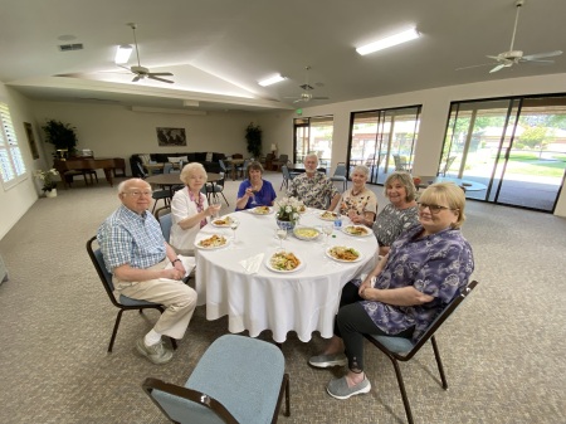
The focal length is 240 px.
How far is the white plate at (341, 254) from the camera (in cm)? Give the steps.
Edges: (327, 251), (360, 257)
Actual size ≈ 20.8 cm
Size in pixels = √((360 - 327)² + (257 - 251)²) = 34 px
Distance = focal length × actual size / size in pixels = 240 × 20.8 / 34 = 146.8 cm
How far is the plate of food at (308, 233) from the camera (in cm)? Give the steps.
Edges: (292, 231), (319, 235)
Actual size ≈ 20.7 cm
Size in pixels = √((319 - 292)² + (235 - 231)²) = 27 px
Distance = focal length × actual size / size in pixels = 240 × 20.7 / 27 = 184.0 cm
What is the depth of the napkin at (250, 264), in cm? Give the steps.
Edges: (240, 264), (264, 254)
Actual size ≈ 15.2 cm
Size in pixels = √((264 - 240)² + (264 - 254)²) = 26 px
Distance = focal length × actual size / size in pixels = 240 × 15.2 / 26 = 140.3 cm
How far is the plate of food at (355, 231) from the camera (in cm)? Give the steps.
Edges: (342, 229), (371, 232)
Actual size ≈ 23.3 cm
Size in pixels = √((371 - 342)² + (232 - 229)²) = 29 px
Distance = focal length × actual size / size in pixels = 240 × 23.3 / 29 = 192.8 cm
